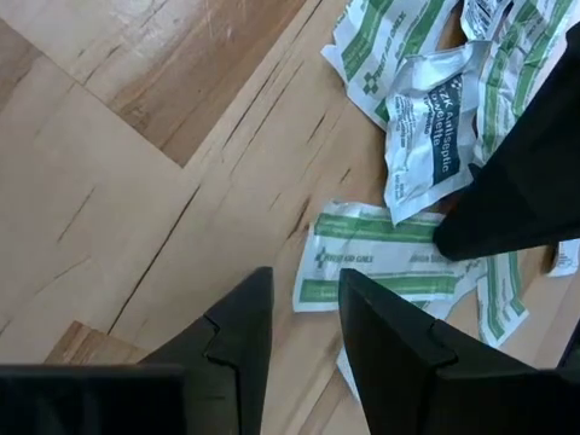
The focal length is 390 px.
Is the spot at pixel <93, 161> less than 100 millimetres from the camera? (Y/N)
Y
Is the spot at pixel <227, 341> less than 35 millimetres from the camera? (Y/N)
N
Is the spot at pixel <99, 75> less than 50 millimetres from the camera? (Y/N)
N
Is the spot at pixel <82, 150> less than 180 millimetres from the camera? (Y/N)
Y
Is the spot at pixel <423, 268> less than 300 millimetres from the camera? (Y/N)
Y
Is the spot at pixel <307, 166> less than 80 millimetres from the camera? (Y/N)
N
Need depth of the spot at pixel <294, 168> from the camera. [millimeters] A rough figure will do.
It's about 112 millimetres away.
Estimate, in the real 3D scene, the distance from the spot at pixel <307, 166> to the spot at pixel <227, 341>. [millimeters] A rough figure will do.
About 64 millimetres apart.
